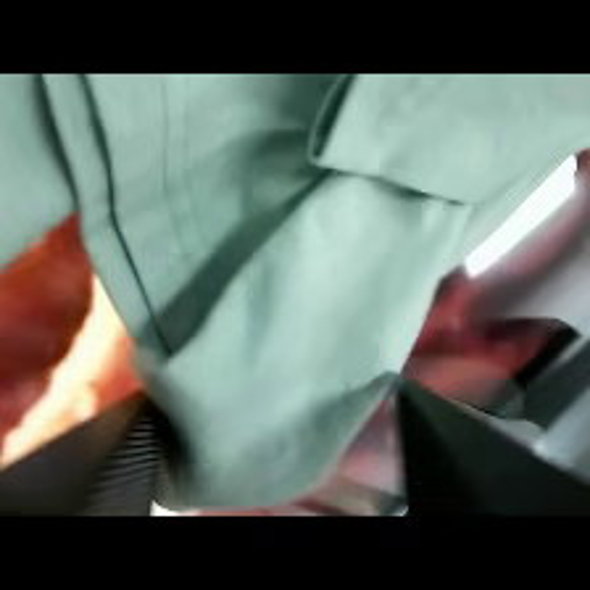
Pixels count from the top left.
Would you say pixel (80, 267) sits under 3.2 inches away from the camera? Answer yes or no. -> No.
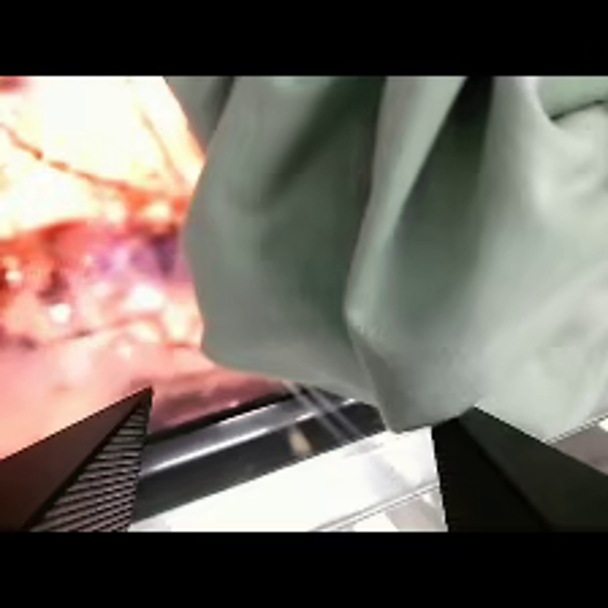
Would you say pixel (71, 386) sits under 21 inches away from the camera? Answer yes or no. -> Yes.
